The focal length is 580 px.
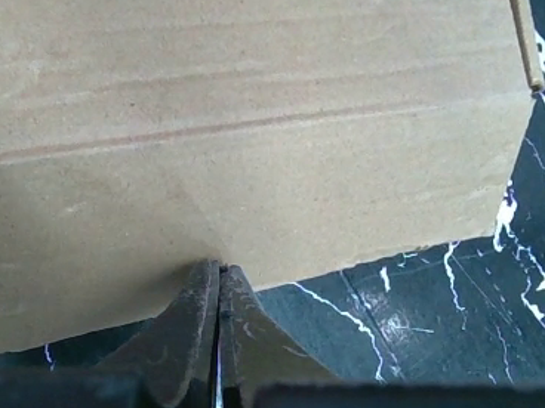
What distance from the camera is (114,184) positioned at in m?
0.128

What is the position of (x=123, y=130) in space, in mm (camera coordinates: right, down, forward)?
(-33, -16, 127)

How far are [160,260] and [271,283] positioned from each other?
0.106ft

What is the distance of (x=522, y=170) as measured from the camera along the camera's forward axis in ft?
0.802

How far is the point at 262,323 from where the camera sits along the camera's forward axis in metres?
0.103

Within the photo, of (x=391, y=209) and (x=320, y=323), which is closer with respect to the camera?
(x=391, y=209)

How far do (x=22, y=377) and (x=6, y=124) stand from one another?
9.5 centimetres

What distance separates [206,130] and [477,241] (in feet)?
0.452

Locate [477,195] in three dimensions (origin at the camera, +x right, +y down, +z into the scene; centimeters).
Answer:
(6.4, -0.3, 18.6)

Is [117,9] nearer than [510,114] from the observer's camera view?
Yes

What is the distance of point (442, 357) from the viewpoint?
21.7cm

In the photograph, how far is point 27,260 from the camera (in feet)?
0.409

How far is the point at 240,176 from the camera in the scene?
0.141m

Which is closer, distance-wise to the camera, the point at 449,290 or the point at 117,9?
the point at 117,9

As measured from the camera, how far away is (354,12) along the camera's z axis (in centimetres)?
15.7

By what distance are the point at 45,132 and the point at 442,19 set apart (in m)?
0.113

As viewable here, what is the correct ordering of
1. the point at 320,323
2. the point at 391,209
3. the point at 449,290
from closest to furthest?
the point at 391,209
the point at 320,323
the point at 449,290

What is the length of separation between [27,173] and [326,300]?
11.5 cm

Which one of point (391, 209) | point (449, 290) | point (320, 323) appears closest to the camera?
point (391, 209)

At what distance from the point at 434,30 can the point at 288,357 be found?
0.115m

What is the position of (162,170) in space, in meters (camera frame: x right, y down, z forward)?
(-0.026, -0.008, 0.132)

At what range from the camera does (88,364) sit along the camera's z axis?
164mm

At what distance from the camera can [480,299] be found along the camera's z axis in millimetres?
227
